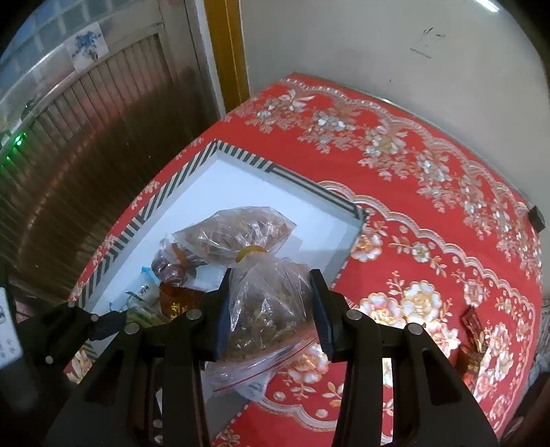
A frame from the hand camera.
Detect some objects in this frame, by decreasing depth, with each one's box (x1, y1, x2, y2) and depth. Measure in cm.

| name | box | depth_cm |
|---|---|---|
| purple wrapped candy | [151, 257, 187, 287] | 19.0 |
| brown snack wrapper | [159, 283, 206, 320] | 17.0 |

